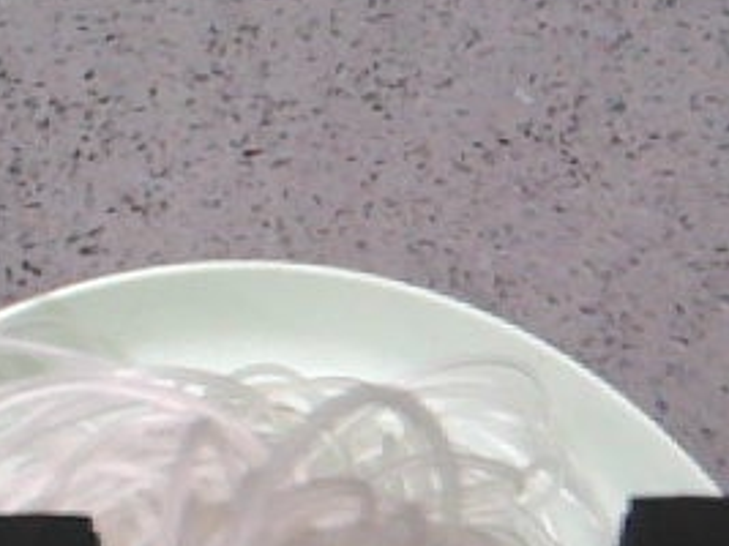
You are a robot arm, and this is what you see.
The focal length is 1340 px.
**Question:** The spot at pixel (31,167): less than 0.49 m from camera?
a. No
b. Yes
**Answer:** b

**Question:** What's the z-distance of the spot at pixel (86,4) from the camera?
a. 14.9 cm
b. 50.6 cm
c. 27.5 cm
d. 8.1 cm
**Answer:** c

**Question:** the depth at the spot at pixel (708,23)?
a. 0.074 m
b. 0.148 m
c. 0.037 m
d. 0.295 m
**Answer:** d

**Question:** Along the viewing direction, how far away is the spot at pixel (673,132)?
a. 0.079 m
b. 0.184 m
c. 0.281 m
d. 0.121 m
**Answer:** c

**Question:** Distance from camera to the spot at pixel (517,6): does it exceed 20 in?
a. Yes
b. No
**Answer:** b

